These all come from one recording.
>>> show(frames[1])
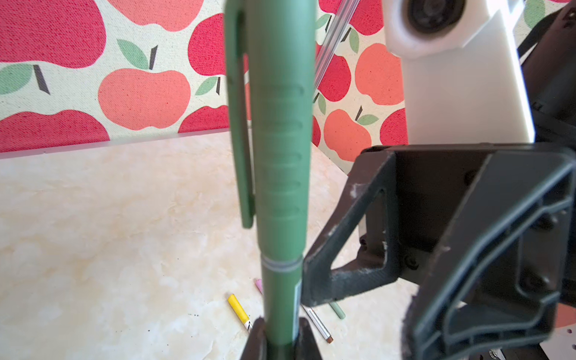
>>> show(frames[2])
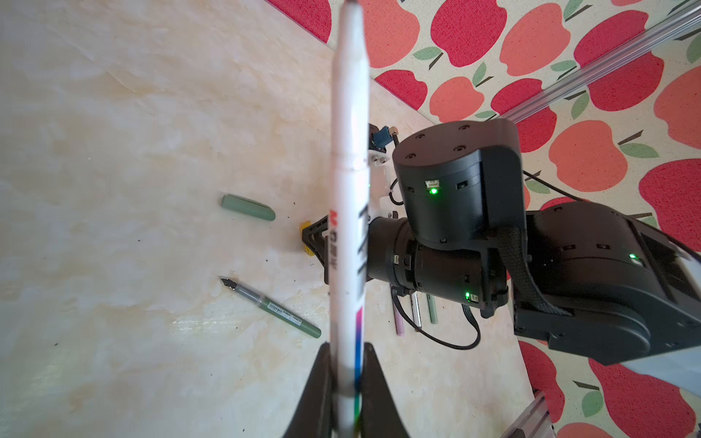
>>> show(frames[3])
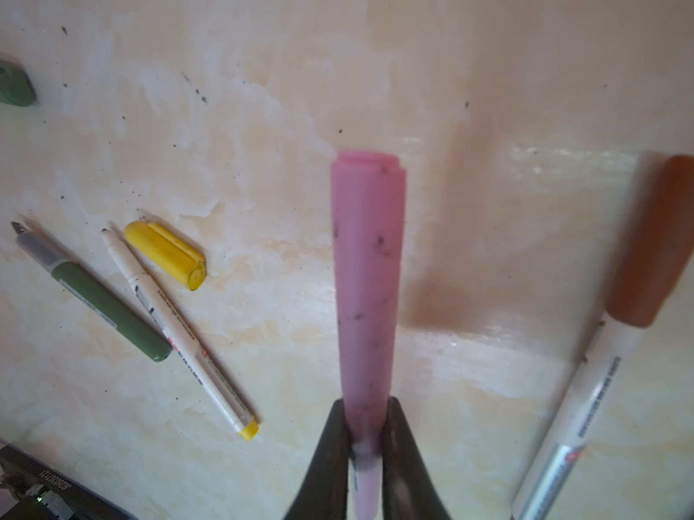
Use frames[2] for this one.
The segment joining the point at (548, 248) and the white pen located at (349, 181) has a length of 16.6 centimetres.
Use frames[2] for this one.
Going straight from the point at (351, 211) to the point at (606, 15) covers 87.5 centimetres.
